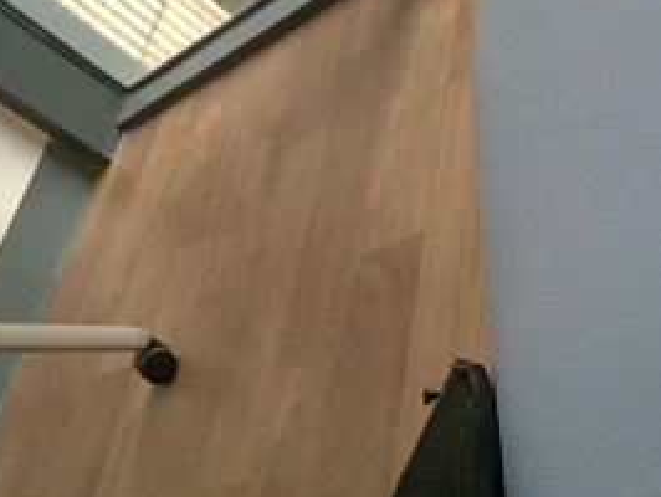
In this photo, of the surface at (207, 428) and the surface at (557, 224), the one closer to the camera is the surface at (557, 224).
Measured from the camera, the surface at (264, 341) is 114.7 cm away.
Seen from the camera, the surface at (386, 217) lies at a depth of 108.9 cm.
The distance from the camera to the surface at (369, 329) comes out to 101.1 cm.
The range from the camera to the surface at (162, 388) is 127.2 cm.
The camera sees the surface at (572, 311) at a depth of 7.5 cm.
